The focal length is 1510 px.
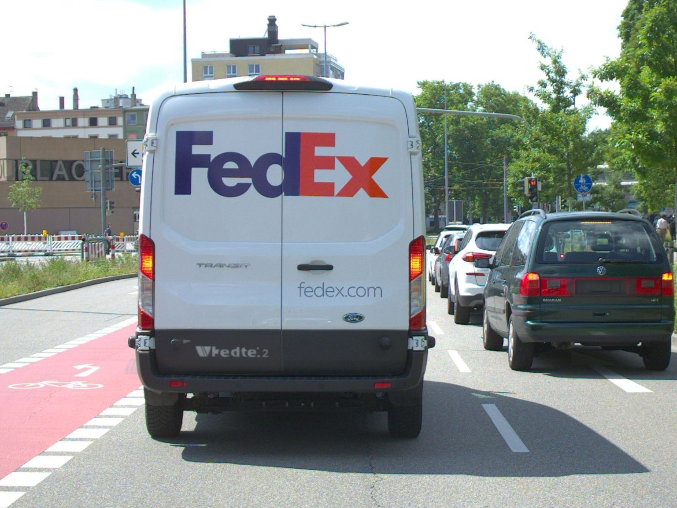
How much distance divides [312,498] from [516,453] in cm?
225

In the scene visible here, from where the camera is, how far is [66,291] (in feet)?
111

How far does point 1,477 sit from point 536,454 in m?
3.60

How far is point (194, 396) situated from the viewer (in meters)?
9.77

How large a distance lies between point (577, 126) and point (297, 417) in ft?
91.2

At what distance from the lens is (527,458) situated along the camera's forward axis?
10199mm

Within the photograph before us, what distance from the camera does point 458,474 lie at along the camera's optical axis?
9.58 m

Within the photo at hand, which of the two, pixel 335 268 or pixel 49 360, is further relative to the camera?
pixel 49 360

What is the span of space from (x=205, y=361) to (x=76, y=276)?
1070 inches

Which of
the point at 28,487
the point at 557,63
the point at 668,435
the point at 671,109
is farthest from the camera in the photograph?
the point at 557,63

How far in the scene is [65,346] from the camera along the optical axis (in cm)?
1966

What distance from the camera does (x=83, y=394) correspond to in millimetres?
13924

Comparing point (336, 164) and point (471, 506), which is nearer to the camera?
point (471, 506)

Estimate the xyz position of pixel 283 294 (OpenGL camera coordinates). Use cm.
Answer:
(-36, -26, -984)

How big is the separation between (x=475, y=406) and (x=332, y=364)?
3.70 metres

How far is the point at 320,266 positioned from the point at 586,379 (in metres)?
6.38

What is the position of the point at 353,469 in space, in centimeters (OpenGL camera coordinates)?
(9, -138, -977)

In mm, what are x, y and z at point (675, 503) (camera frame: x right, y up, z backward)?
(1916, -1408, -8542)

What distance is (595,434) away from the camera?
1135 cm

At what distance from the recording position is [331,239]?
32.4ft

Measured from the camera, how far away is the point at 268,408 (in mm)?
10845

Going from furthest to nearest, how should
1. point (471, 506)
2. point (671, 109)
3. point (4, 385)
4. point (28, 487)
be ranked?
point (671, 109), point (4, 385), point (28, 487), point (471, 506)

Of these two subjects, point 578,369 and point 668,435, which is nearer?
point 668,435
